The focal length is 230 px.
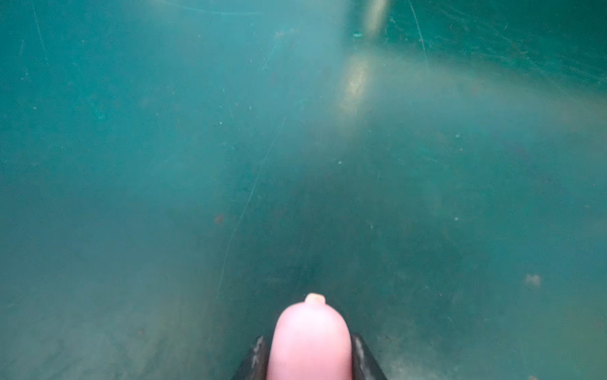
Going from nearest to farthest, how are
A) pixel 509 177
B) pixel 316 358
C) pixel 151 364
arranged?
pixel 316 358
pixel 151 364
pixel 509 177

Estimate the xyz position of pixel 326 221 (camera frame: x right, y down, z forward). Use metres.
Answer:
(0.011, 0.015, 0.109)

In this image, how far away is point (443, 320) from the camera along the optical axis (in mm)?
95

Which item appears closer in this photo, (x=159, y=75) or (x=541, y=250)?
(x=541, y=250)

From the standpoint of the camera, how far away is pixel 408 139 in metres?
0.12

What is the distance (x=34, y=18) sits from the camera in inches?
5.80

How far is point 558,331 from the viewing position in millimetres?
93

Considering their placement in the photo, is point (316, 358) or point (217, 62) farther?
point (217, 62)

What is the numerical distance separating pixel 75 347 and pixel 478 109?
223 mm

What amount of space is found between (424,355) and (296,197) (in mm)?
86

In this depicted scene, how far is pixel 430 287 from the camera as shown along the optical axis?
9.9 cm

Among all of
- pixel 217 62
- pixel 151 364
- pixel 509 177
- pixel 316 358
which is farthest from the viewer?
pixel 217 62

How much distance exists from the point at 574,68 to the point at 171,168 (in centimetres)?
22.7

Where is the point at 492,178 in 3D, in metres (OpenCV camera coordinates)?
(0.096, -0.005, 0.115)

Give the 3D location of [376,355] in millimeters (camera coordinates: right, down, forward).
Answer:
(31, 66, 91)

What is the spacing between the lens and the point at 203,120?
126 millimetres

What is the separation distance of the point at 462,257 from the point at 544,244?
0.133 feet

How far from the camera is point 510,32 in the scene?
142 mm

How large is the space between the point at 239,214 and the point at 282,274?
0.03 meters

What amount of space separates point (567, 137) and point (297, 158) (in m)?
0.14

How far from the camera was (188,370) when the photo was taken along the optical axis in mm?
91

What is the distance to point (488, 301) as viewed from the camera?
3.82 inches

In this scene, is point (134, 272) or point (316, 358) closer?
point (316, 358)
